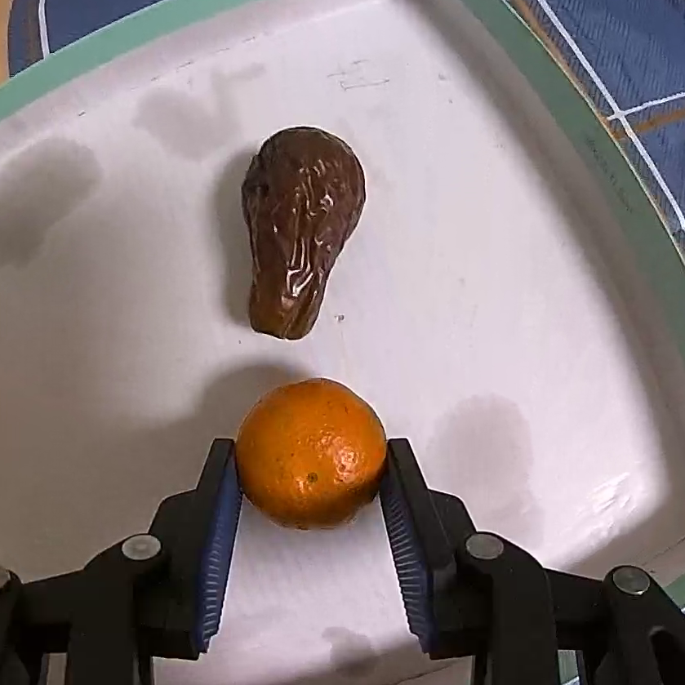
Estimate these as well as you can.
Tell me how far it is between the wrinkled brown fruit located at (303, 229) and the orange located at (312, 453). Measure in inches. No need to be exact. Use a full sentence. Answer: Going straight from the wrinkled brown fruit to the orange covers 2 inches.
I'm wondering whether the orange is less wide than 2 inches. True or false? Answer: True.
